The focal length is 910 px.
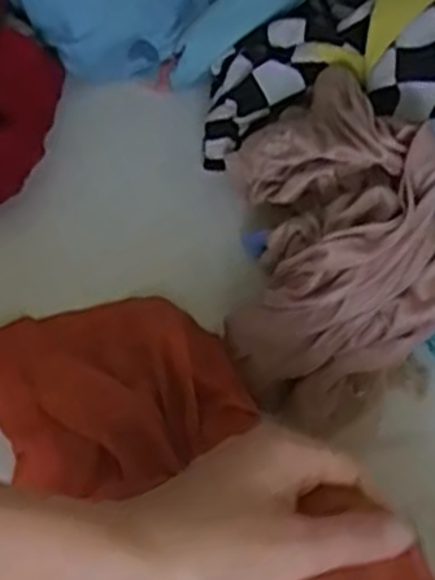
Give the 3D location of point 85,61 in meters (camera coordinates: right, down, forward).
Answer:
(-0.080, -0.138, 0.539)

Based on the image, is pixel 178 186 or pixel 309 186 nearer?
pixel 309 186

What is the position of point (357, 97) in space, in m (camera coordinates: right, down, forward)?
(0.069, -0.095, 0.451)

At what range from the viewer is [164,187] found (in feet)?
1.695

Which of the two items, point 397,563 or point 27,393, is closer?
point 397,563

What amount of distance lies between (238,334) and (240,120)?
13.0 cm

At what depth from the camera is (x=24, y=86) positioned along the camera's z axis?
0.515 metres

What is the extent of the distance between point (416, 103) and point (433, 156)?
54 mm

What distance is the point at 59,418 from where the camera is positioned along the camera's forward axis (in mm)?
437

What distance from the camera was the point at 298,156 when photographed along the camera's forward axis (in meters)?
0.465

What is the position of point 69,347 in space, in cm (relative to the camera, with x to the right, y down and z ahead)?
(-7.4, 2.9, 45.6)

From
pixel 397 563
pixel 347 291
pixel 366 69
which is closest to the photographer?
pixel 397 563

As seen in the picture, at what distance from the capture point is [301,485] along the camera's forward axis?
35.0cm

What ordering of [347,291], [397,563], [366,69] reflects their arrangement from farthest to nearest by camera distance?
1. [366,69]
2. [347,291]
3. [397,563]

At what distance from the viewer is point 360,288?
43.1 centimetres

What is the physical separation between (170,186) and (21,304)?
4.23 inches

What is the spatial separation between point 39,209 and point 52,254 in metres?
0.027

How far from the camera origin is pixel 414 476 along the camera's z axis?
462 millimetres

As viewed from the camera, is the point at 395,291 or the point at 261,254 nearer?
the point at 395,291

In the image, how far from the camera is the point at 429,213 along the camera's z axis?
0.430 m

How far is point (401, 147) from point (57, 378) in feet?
0.658

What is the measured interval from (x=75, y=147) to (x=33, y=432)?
0.548ft

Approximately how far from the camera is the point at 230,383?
0.454 meters
